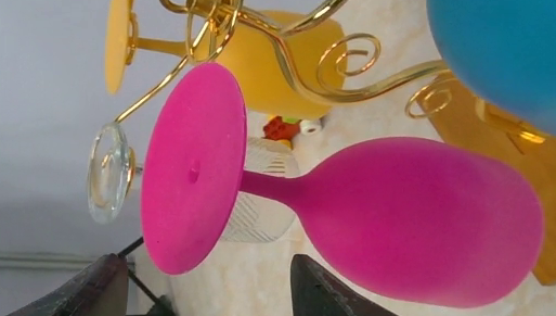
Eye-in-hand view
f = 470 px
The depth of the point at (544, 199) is 39 cm.
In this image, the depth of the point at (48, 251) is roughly 100 cm.
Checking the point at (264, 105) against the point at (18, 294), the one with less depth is the point at (264, 105).
